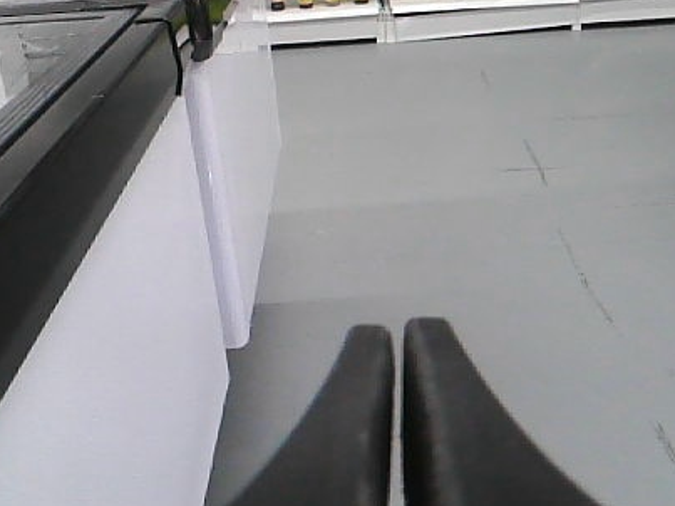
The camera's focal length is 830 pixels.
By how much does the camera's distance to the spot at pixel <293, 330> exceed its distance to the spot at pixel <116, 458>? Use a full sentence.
The spot at pixel <293, 330> is more remote from the camera than the spot at pixel <116, 458> by 46.8 inches.
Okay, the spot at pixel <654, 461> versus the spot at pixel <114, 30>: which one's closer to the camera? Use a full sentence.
Comparing the spot at pixel <654, 461> and the spot at pixel <114, 30>, the smaller distance from the camera belongs to the spot at pixel <114, 30>.
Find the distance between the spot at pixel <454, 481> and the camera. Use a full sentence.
From where the picture was taken, the spot at pixel <454, 481> is about 3.2 inches away.
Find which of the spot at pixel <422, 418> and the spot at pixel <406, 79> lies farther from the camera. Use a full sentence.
Comparing the spot at pixel <406, 79> and the spot at pixel <422, 418>, the more distant object is the spot at pixel <406, 79>.
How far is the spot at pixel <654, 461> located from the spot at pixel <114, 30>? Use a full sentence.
distance from the spot at pixel <654, 461> to the spot at pixel <114, 30> is roughly 43.7 inches
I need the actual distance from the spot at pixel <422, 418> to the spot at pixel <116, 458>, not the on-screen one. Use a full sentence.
The distance of the spot at pixel <422, 418> from the spot at pixel <116, 458> is about 23.2 inches.
